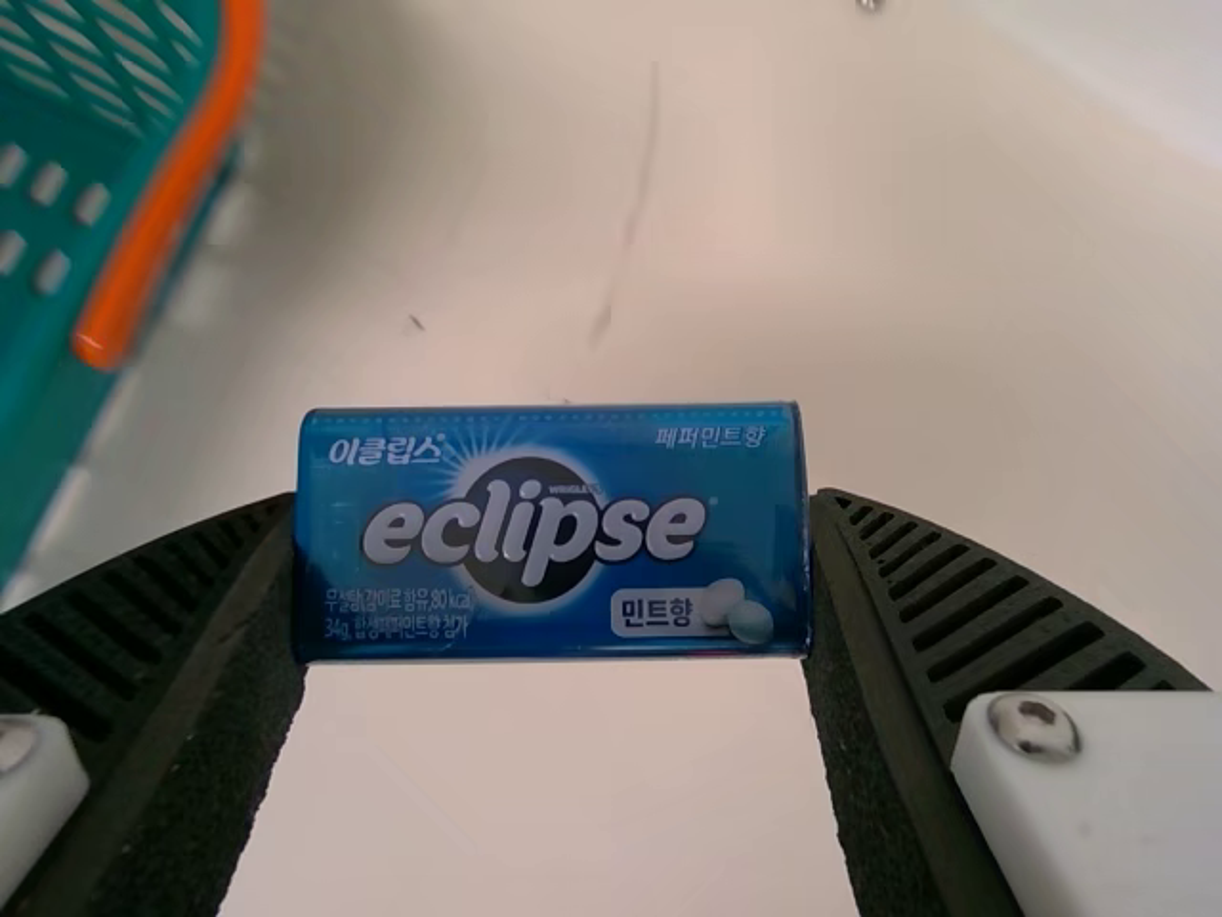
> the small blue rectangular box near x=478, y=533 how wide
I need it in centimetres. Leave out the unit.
3.5
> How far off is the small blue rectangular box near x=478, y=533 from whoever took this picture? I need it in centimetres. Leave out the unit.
10.5
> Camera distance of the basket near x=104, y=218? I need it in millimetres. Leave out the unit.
166
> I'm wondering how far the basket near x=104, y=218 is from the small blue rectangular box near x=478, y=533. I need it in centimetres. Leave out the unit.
13.0
